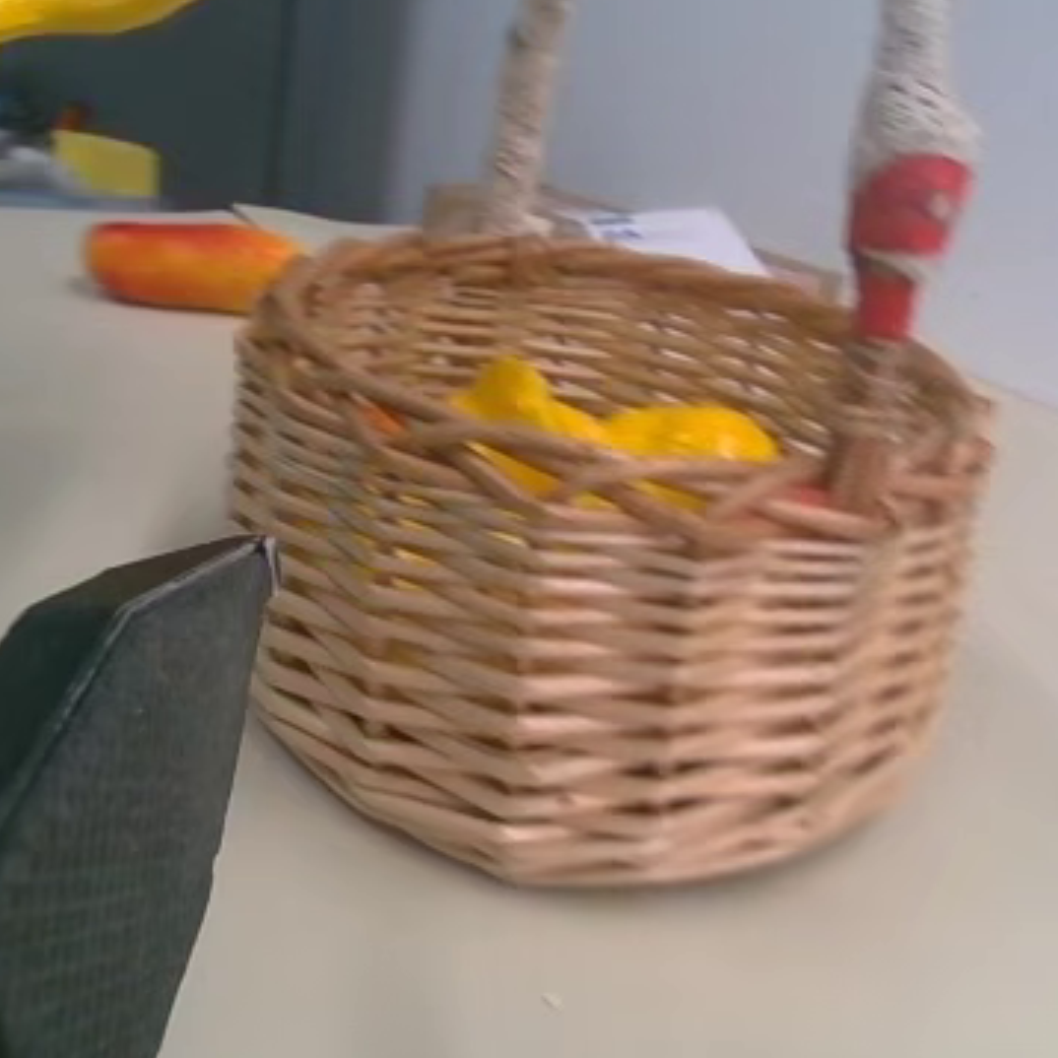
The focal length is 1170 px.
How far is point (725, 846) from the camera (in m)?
0.25
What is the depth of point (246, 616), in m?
0.10
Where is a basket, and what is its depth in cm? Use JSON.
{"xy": [633, 669], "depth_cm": 22.5}
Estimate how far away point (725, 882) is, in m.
0.27
